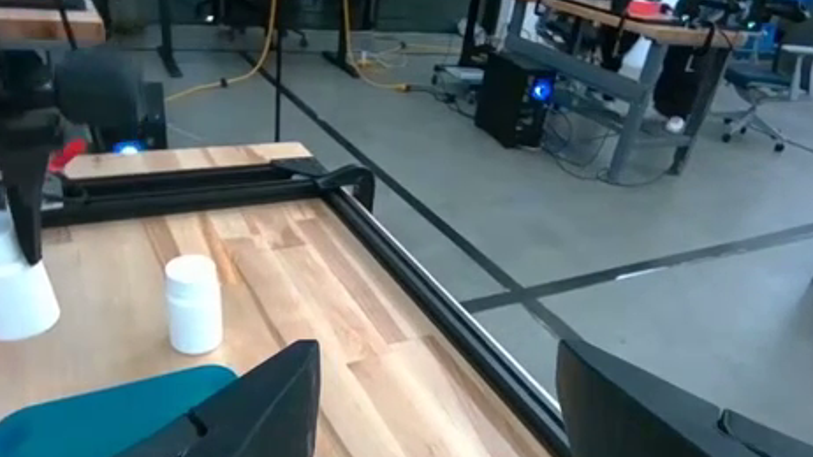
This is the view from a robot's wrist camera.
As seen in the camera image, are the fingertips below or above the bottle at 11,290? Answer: The fingertips appear below the bottle at 11,290 in the camera image.
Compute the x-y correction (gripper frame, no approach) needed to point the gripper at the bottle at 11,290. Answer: The gripper should go 23.4 cm to the left and 6.9 cm down.
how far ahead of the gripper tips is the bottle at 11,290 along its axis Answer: 20.6 cm.
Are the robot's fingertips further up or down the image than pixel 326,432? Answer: The robot's fingertips are further up in the image.
